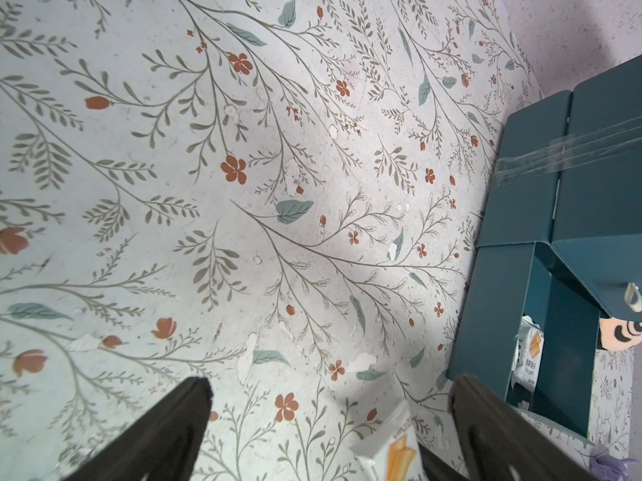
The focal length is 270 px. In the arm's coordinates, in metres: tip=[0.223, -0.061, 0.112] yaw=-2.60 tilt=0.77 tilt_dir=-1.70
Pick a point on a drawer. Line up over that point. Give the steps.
Drawer: at (523, 281)
Spot straight below the gripper: (258, 332)
Gap right in the image ≈ 0.236 m
Gap up in the image ≈ 0.028 m
Image right, in the arm's axes = (cos(yaw), sin(yaw)) = (cos(-2.60), sin(-2.60)) = (-0.857, -0.516)
Image up, in the arm's axes = (-sin(yaw), cos(yaw)) = (0.516, -0.857)
Move = gap right × image right + gap up × image up = 0.236 × (-0.857, -0.516) + 0.028 × (0.516, -0.857) = (-0.188, -0.146) m
New position = tip + move = (0.223, -0.061) + (-0.188, -0.146) = (0.035, -0.207) m
Length of the move = √((-0.188)² + (-0.146)²) = 0.238 m
Lined up before the move (within 0.02 m)? 0.238 ≥ 0.02, so no
